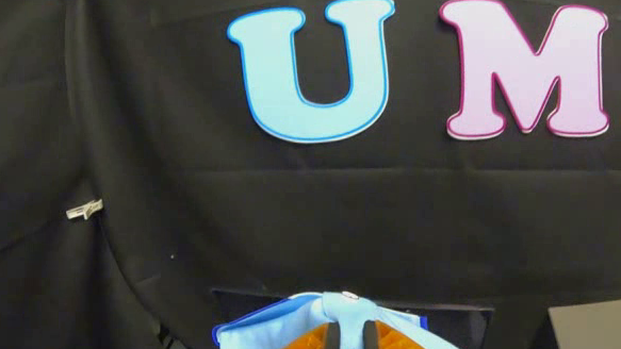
[request] What is the Euclidean distance between the spot at pixel 125,11 and the spot at pixel 536,193?
A: 106.6 cm
B: 193.2 cm
C: 634.5 cm
D: 350.2 cm
[reply] A
[request] Can you tell me whether the spot at pixel 128,126 or the spot at pixel 536,193 is closer to the camera?
A: the spot at pixel 128,126
B: the spot at pixel 536,193
[reply] B
[request] Tell which is farther away: the spot at pixel 259,78 or the spot at pixel 199,273.
A: the spot at pixel 259,78
B: the spot at pixel 199,273
[reply] B
